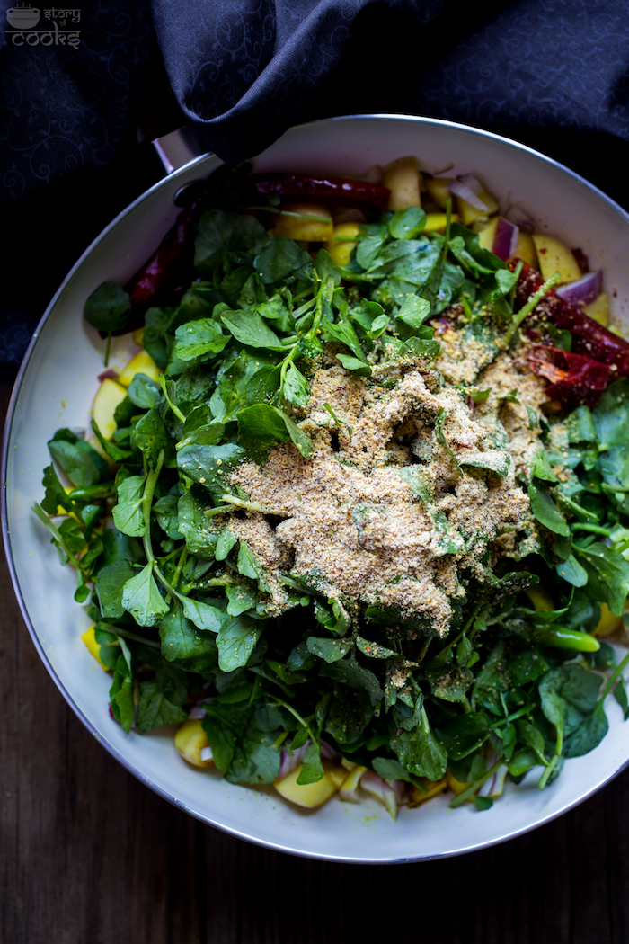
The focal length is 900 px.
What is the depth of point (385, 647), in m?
0.333
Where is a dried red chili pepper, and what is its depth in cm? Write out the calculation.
Position in the image: (320, 187)
Endpoints: (246, 182), (389, 194)
Span in the image = sqrt((389 - 246)**2 + (194 - 182)**2) = 144 px
Actual span ~ 6.0 cm
Depth = focal length * actual span / span in the image = 900 * 6.0 / 144 = 37.5 cm
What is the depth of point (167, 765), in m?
0.379
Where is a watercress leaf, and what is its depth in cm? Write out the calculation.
Position in the image: (270, 430)
Endpoints: (236, 418), (311, 444)
Span in the image = sqrt((311 - 236)**2 + (444 - 418)**2) = 79 px
Actual span ~ 2.8 cm
Depth = focal length * actual span / span in the image = 900 * 2.8 / 79 = 31.9 cm
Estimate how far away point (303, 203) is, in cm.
37.7
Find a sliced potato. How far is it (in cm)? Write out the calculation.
Position in the image: (305, 789)
Endpoints: (273, 786), (336, 791)
Span in the image = sqrt((336 - 273)**2 + (791 - 786)**2) = 63 px
Actual span ~ 2.6 cm
Depth = focal length * actual span / span in the image = 900 * 2.6 / 63 = 37.1 cm
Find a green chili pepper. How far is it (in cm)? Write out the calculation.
Position in the image: (567, 639)
Endpoints: (534, 633), (599, 645)
Span in the image = sqrt((599 - 534)**2 + (645 - 633)**2) = 66 px
Actual span ~ 2.7 cm
Depth = focal length * actual span / span in the image = 900 * 2.7 / 66 = 36.8 cm
